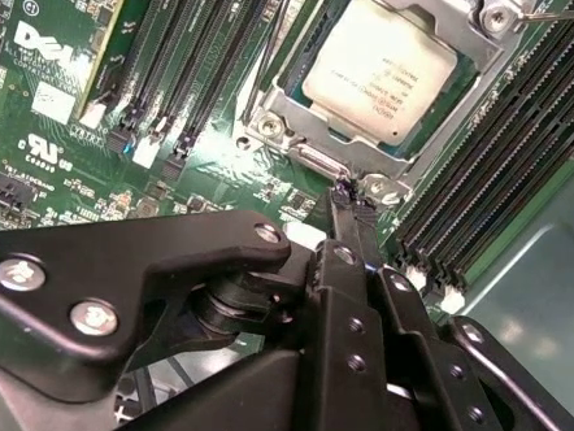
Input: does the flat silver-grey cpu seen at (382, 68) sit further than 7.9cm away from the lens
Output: yes
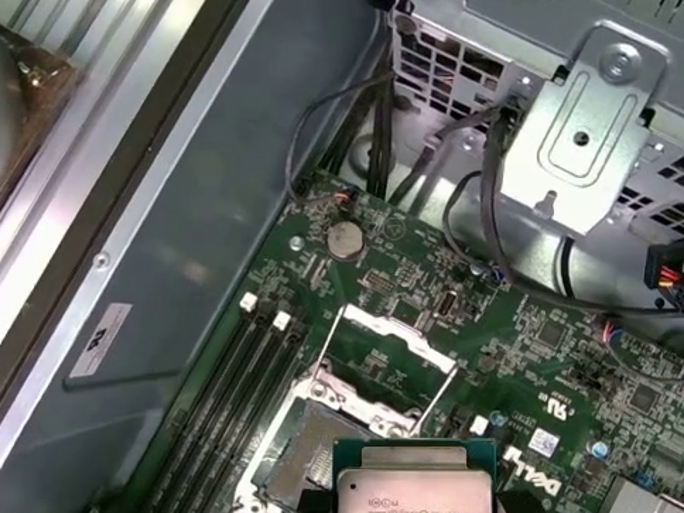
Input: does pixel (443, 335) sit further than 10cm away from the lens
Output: yes
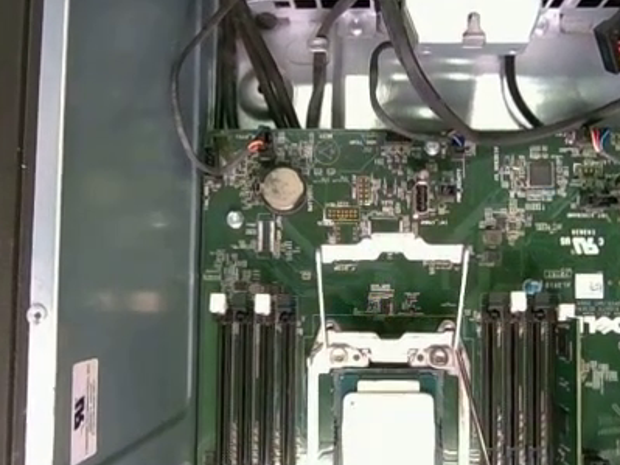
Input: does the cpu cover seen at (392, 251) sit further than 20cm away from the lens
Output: yes
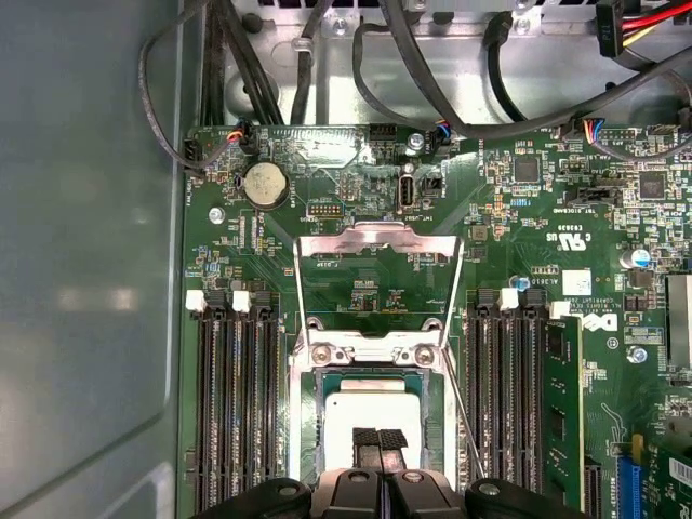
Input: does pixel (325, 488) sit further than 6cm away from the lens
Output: yes
